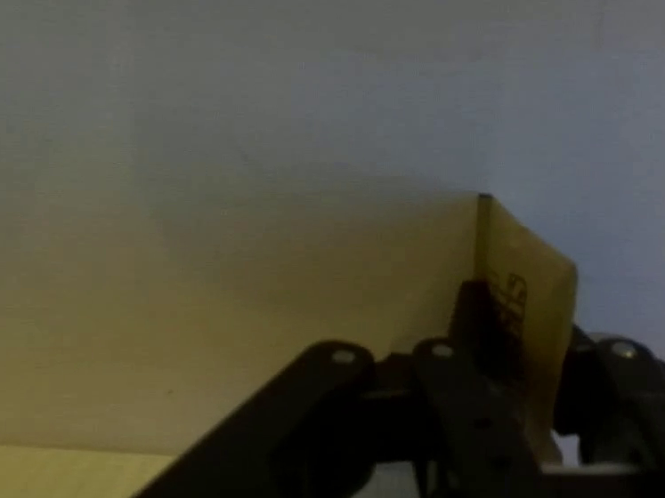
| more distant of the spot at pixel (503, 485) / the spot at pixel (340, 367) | The spot at pixel (340, 367) |
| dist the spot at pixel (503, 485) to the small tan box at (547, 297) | 55 mm |
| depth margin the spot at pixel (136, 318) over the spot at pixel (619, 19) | 36 mm |
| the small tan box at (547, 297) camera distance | 128 mm |
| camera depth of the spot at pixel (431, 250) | 164 mm |
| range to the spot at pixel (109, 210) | 166 mm |
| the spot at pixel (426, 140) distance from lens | 154 mm |
